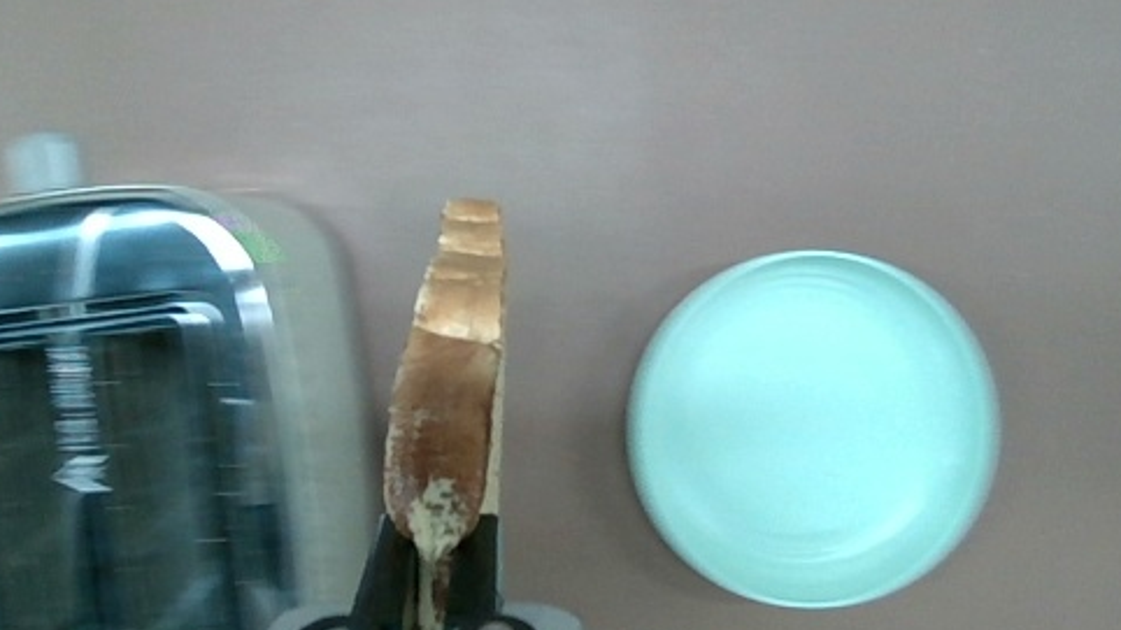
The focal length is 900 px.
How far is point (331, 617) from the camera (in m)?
0.12
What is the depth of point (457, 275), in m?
0.18
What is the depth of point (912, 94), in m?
0.52
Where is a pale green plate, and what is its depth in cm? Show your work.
Location: (810, 426)
Edge pixels: (626, 430), (998, 430)
Apparent size = 998 - 626 = 372 px
True size ≈ 20.7 cm
Depth = focal length * true size / apparent size = 900 * 20.7 / 372 = 50.1 cm
